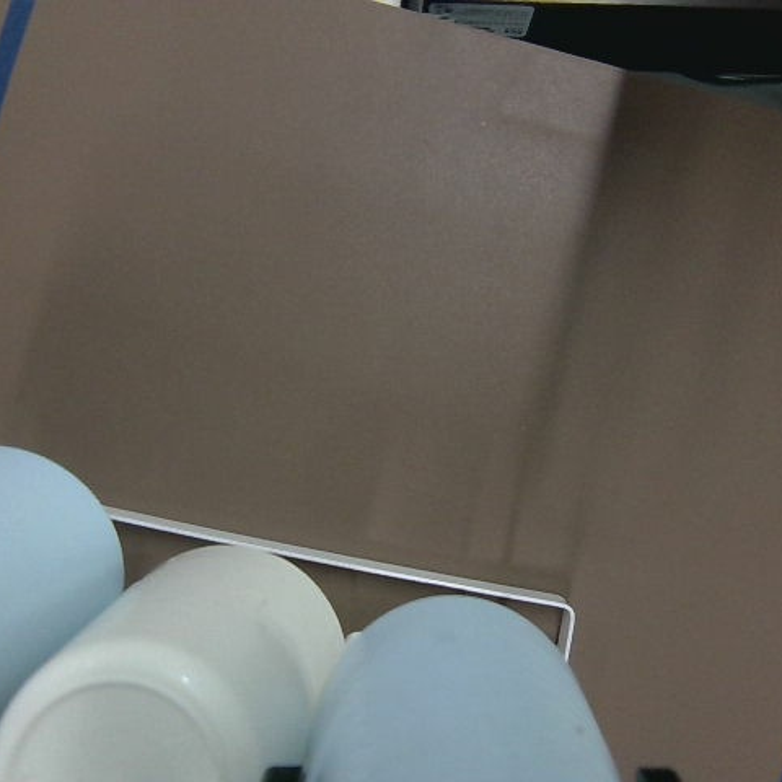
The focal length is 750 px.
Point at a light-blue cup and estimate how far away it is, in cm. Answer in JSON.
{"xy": [452, 691], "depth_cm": 15.3}
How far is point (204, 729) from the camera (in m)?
0.153
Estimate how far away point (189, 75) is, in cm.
31.8
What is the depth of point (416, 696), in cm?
15.4
